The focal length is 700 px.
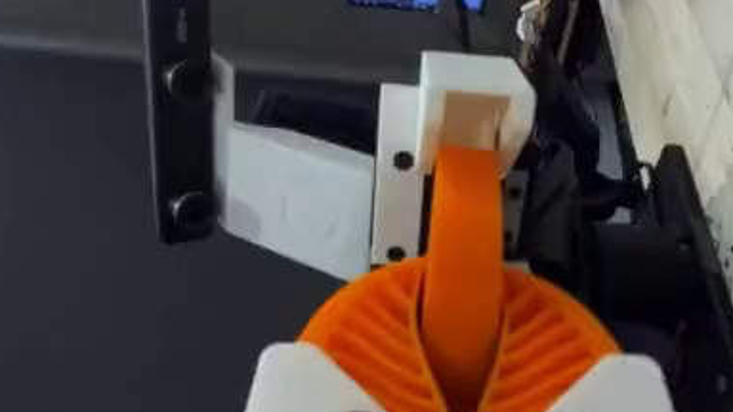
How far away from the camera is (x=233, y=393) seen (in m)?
2.498

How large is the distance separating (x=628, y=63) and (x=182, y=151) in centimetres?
45.4

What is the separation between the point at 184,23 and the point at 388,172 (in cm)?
12.8

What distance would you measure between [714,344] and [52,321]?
107.32 inches

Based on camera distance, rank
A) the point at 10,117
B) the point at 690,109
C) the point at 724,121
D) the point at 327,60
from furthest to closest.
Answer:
1. the point at 327,60
2. the point at 10,117
3. the point at 690,109
4. the point at 724,121

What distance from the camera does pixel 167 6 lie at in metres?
0.328

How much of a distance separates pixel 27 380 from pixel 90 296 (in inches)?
15.79

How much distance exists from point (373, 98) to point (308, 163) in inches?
143.02

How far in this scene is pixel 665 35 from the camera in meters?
0.544

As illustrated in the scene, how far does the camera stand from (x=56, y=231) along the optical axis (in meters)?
3.062

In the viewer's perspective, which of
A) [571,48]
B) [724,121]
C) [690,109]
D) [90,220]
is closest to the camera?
[724,121]

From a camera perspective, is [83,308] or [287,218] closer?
[287,218]

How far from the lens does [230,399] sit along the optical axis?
8.125 ft

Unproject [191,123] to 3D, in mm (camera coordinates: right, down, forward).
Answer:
(-81, -39, 341)

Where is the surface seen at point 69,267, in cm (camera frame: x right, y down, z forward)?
(-117.6, 25.2, 291.9)

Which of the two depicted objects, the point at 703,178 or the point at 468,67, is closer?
the point at 468,67

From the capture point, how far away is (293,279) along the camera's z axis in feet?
9.589

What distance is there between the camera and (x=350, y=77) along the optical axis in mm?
4026

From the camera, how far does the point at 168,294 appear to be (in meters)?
2.837

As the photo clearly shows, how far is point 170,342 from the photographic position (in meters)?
2.659

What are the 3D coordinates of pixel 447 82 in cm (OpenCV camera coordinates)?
(2.6, -3.9, 22.1)

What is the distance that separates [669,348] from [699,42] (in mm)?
211
